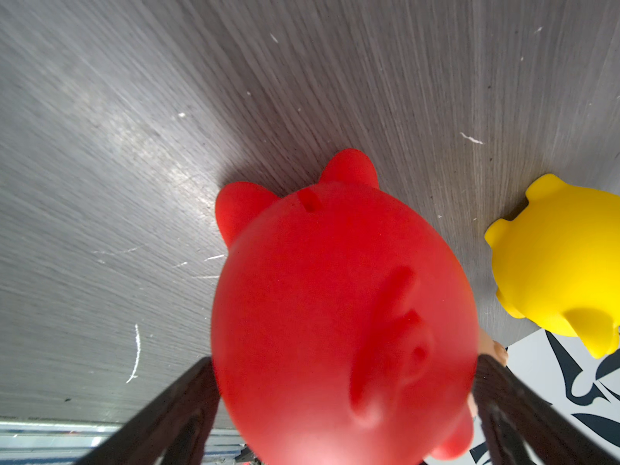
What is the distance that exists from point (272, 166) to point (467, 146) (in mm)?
121

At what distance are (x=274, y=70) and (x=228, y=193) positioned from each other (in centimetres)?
5.4

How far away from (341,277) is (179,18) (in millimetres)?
94

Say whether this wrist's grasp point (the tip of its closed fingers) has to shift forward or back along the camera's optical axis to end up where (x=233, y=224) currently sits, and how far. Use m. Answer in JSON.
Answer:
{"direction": "forward", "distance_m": 0.025}

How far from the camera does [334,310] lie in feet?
0.24

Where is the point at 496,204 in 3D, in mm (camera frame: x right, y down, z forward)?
(156, -22, 200)

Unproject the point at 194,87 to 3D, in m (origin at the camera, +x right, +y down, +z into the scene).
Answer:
(-0.043, -0.051, 0.102)

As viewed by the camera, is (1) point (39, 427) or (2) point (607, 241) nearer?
(2) point (607, 241)

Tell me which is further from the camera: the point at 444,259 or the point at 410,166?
the point at 410,166

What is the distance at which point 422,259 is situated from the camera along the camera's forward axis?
8.0 cm

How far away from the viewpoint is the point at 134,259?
0.488ft

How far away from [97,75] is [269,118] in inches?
2.26

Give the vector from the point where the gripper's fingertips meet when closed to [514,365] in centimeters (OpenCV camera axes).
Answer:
(51.6, 27.6, 52.7)

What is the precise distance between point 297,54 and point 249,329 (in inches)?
3.75

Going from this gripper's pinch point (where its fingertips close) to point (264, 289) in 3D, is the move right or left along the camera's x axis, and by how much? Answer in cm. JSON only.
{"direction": "left", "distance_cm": 2.5}

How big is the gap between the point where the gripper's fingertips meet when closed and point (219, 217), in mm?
82

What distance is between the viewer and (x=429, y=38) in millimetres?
107

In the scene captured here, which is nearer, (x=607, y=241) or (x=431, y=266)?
(x=431, y=266)

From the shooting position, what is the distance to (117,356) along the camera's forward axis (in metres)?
0.20

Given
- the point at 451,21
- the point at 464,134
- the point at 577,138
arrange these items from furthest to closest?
the point at 577,138, the point at 464,134, the point at 451,21

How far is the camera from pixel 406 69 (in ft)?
0.37

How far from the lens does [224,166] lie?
0.13 m

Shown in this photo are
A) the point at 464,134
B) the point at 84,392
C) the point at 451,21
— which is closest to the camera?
the point at 451,21

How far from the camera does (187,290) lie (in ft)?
0.57

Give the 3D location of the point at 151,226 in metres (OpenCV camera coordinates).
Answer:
(-0.076, -0.003, 0.138)

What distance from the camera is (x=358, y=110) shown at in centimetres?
12.2

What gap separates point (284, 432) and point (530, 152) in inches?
8.62
